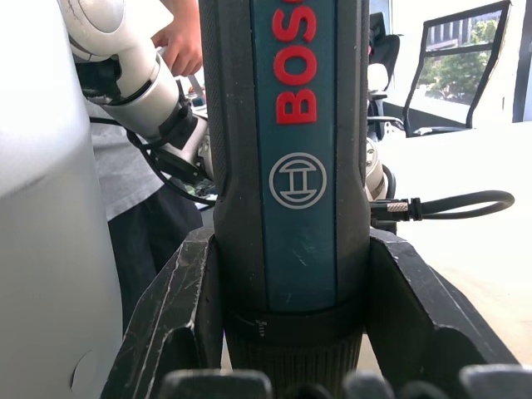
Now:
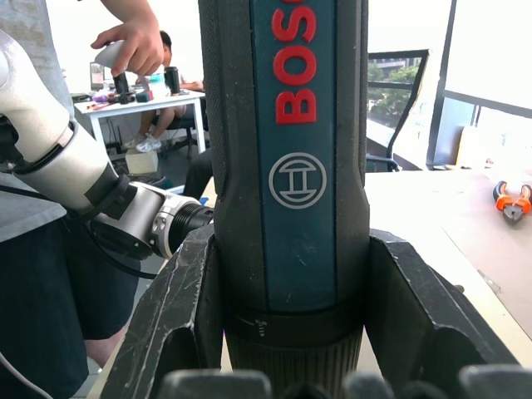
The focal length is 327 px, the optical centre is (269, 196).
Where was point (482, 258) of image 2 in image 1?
out of view
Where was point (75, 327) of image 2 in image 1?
hidden
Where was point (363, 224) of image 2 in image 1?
on the gripper
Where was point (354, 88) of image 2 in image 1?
on the gripper
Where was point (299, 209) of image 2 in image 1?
moved
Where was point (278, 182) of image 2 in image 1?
moved
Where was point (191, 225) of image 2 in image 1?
hidden
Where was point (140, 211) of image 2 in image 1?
hidden
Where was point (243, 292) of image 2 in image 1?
on the gripper
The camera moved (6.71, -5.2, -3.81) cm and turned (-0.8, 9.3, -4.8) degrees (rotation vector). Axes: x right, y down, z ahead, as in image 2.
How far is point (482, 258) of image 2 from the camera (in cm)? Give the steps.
Match in image 1: out of view, so can't triangulate
Depth: about 41.3 cm
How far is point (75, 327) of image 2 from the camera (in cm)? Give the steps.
Match in image 1: hidden, so can't triangulate
Depth: about 62.3 cm
